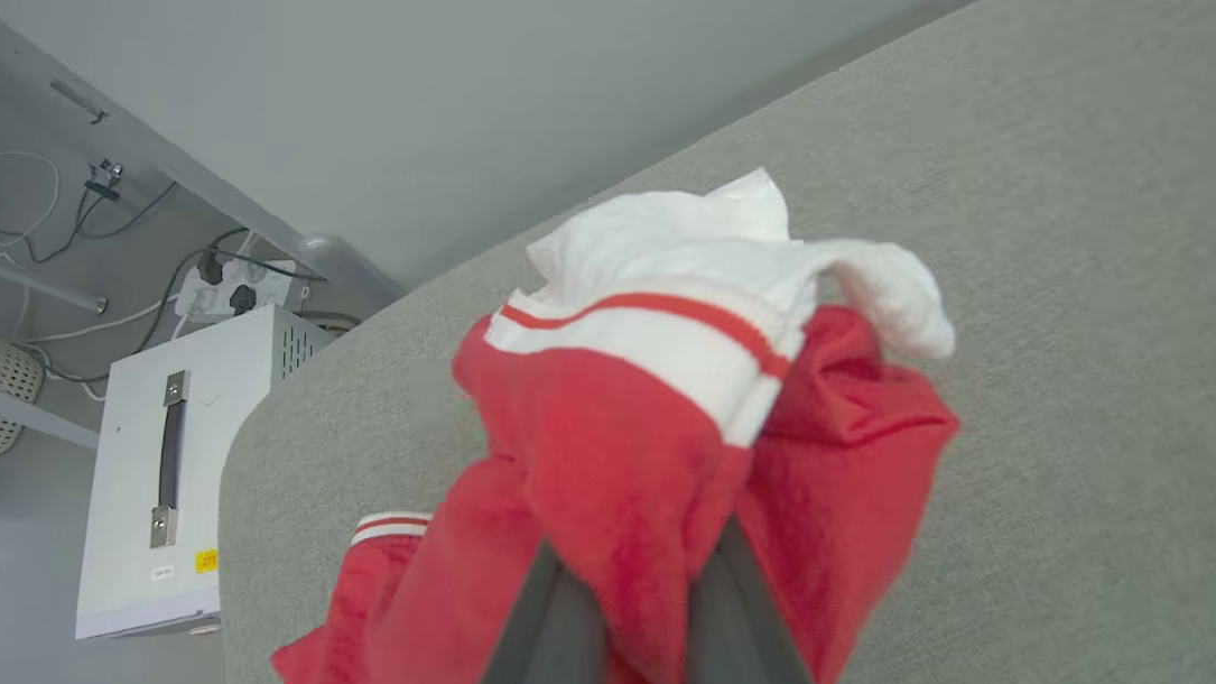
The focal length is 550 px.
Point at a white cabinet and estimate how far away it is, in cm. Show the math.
Position in the image: (131, 493)
Endpoints: (112, 637), (232, 318)
Span in pixels = sqrt((232 - 112)**2 + (637 - 318)**2) = 341 px
True span ~ 36.2 cm
Depth = focal length * true span / span in pixels = 550 * 36.2 / 341 = 58.4 cm
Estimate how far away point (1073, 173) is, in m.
0.246
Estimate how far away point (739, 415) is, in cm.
7.6
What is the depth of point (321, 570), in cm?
29.0
